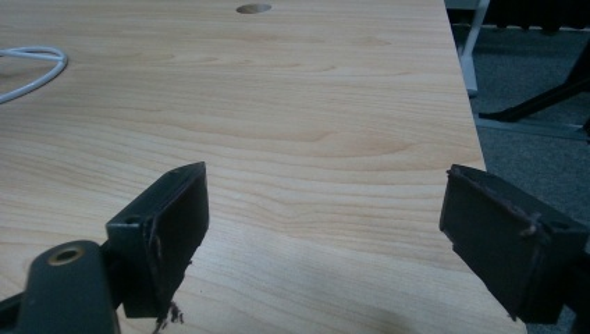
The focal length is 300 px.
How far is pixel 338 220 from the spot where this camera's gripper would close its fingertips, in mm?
46

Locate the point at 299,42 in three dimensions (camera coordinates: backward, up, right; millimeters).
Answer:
(-319, 131, 6)

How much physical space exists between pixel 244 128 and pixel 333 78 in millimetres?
96

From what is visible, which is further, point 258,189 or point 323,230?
point 258,189

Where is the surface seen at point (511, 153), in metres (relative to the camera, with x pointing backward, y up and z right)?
(-1.017, 0.044, 0.735)

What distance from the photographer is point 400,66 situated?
269 mm

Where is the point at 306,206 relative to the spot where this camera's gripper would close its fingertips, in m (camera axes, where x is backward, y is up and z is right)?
(-0.046, -0.014, -0.002)

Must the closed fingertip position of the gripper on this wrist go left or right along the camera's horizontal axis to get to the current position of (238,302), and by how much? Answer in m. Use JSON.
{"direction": "left", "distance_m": 0.032}

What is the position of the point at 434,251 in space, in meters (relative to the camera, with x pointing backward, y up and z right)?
(-0.136, -0.038, 0.063)

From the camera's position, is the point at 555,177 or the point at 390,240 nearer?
the point at 390,240

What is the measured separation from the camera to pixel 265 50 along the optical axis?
308mm

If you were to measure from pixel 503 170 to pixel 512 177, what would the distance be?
0.04 meters

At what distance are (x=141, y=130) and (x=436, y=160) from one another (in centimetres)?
19.9

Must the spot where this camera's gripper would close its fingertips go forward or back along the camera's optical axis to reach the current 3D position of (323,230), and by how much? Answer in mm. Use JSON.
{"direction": "forward", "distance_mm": 34}

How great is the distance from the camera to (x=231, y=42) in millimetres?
329

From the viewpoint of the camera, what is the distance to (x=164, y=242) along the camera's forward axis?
69 millimetres

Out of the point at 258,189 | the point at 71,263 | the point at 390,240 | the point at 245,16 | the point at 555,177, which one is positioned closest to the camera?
the point at 71,263

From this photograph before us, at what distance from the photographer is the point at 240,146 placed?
197 millimetres

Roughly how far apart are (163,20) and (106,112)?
0.23 m

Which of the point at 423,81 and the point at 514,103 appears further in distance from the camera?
the point at 514,103

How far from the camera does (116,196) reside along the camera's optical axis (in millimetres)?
170

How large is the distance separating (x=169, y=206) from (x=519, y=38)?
2216mm

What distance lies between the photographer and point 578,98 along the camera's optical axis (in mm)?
1224

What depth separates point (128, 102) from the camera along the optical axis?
24.8cm

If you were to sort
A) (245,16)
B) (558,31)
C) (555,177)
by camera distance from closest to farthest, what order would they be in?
(245,16)
(555,177)
(558,31)

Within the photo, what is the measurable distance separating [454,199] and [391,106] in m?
0.15

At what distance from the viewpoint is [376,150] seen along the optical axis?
187mm
